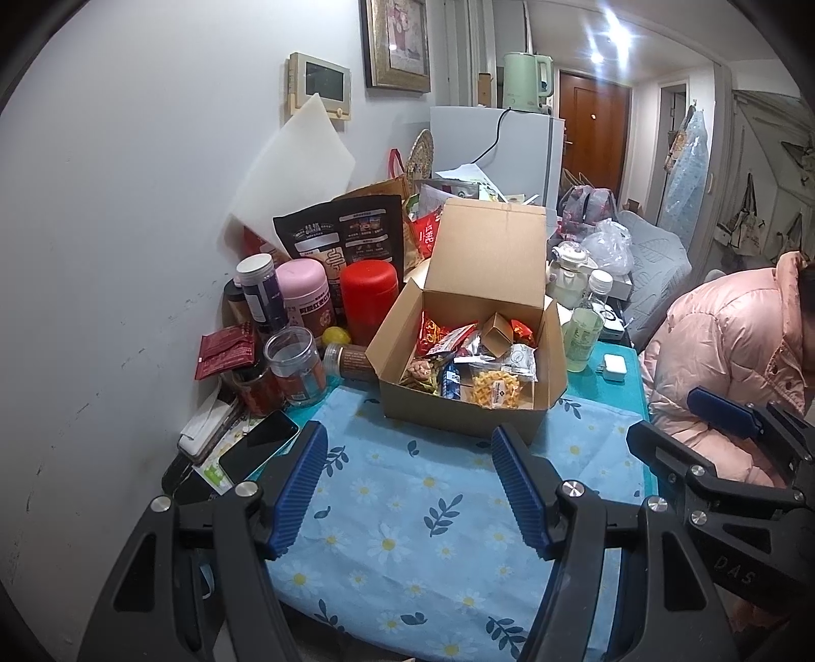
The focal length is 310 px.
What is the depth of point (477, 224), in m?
0.61
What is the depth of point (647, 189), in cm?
223.6
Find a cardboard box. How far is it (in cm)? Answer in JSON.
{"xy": [488, 265], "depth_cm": 57.8}
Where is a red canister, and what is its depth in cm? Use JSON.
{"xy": [369, 283], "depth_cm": 50.6}
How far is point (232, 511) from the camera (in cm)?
6.6
